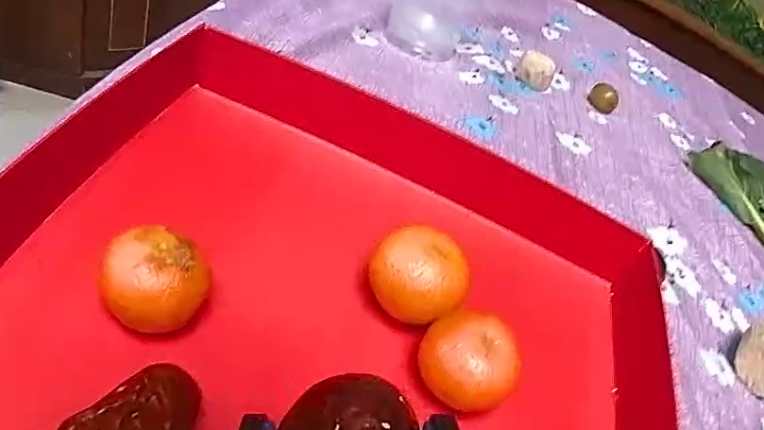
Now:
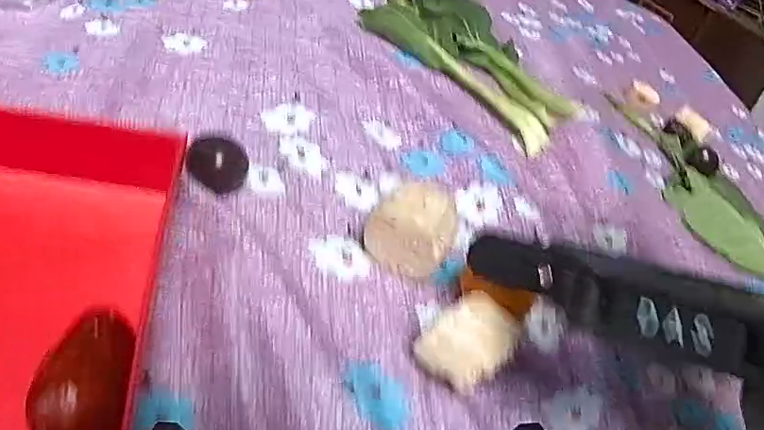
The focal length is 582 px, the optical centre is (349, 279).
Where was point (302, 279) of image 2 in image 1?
[701, 378]
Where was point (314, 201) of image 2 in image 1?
[695, 317]
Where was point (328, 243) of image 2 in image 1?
[709, 354]
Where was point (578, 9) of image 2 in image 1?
out of view
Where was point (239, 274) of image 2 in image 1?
hidden
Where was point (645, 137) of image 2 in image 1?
out of view
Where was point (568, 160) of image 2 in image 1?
out of view
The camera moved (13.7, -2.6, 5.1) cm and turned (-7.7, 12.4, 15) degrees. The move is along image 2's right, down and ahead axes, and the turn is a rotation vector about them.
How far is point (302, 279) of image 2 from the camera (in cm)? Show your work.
In image 1: (701, 378)
Lens distortion: too large to triangulate
Depth ≈ 22.9 cm
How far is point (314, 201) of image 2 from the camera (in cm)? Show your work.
In image 1: (695, 317)
Lens distortion: too large to triangulate
Depth ≈ 25.8 cm
